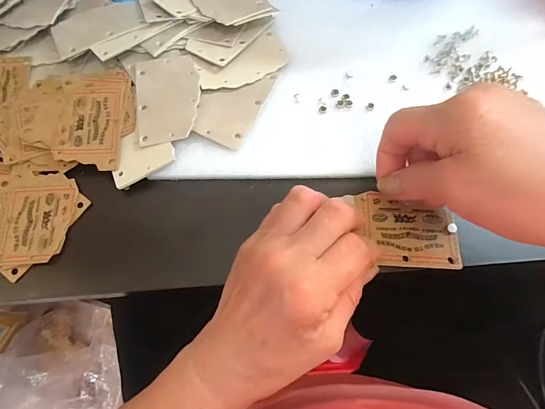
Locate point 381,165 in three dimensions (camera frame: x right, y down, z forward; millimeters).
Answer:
(75, -27, 249)

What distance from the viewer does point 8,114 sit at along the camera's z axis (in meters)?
0.281

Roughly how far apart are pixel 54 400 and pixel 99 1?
0.847m

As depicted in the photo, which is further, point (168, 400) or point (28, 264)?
point (28, 264)

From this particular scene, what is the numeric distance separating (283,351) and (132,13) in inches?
12.44

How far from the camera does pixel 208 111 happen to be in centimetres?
28.3

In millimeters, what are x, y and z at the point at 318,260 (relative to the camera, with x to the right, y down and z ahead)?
(25, 31, 197)

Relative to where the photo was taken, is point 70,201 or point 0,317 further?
point 0,317

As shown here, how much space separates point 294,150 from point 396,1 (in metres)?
0.196

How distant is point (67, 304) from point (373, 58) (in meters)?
1.002

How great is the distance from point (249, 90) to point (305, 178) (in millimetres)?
92

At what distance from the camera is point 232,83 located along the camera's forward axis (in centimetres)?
29.5

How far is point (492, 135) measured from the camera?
0.176 metres

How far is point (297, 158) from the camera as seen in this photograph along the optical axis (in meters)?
0.279

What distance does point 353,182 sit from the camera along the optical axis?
0.902 ft

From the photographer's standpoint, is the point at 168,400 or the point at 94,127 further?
the point at 94,127

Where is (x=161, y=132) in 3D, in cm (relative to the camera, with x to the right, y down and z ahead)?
(-9.2, -5.9, 27.5)

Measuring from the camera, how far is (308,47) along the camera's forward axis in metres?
0.322

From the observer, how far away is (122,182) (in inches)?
10.41

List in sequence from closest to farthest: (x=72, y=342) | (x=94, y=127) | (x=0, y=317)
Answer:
1. (x=94, y=127)
2. (x=0, y=317)
3. (x=72, y=342)

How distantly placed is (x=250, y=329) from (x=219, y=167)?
132 millimetres

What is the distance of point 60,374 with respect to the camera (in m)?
0.734

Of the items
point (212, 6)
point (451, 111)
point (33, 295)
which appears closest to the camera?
point (451, 111)
